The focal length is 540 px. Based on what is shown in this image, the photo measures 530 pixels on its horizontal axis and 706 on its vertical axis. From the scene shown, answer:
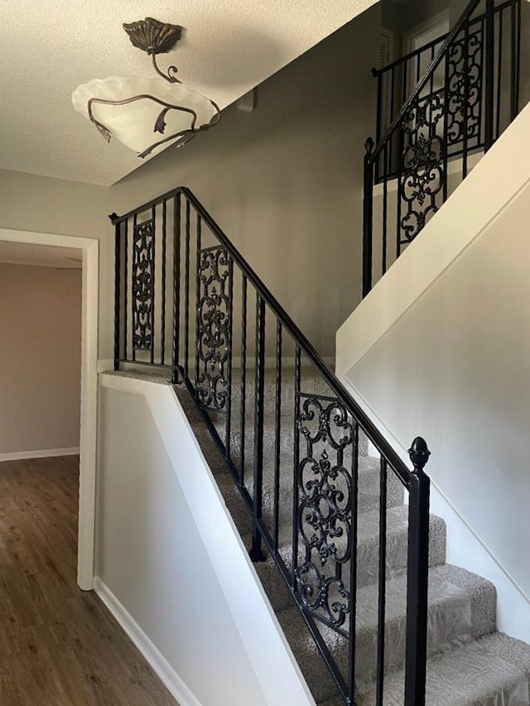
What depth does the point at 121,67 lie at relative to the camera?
1.89 metres

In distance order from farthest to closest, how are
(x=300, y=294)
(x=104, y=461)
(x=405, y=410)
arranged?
(x=300, y=294), (x=104, y=461), (x=405, y=410)

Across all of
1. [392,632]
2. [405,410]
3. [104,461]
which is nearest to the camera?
[392,632]

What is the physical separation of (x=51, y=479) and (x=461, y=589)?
191 inches

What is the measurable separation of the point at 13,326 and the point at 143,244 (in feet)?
14.6

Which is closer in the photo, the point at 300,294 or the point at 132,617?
the point at 132,617

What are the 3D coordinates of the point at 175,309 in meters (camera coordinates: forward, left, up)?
(2.66, 0.45, 0.21)

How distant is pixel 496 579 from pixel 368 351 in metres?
1.18

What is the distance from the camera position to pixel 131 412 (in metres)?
2.96

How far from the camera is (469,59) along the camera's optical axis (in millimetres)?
3895

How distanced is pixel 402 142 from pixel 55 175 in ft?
8.52

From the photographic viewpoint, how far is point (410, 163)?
2.91m

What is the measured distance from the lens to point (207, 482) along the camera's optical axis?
219 centimetres

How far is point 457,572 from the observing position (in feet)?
7.91

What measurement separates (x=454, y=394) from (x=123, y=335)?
80.4 inches

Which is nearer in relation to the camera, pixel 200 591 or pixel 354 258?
pixel 200 591

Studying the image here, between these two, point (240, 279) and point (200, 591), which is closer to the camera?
point (200, 591)

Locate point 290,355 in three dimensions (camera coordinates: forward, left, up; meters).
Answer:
(4.14, -0.20, -0.02)

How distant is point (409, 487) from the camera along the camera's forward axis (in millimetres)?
1397

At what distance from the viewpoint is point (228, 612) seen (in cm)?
209

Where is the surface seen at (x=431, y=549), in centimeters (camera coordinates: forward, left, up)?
(247, -77, -90)

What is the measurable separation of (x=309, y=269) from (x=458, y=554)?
7.93 ft

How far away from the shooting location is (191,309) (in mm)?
3588
